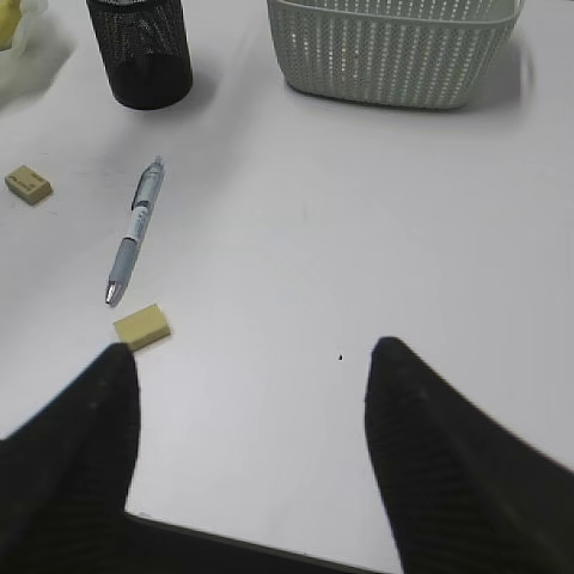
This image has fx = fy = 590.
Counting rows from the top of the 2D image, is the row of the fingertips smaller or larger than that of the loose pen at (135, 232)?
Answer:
larger
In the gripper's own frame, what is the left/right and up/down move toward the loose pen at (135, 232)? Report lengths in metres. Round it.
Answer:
0.08 m to the left, then 0.08 m down
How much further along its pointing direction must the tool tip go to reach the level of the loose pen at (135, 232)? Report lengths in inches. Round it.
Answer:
approximately 12 in
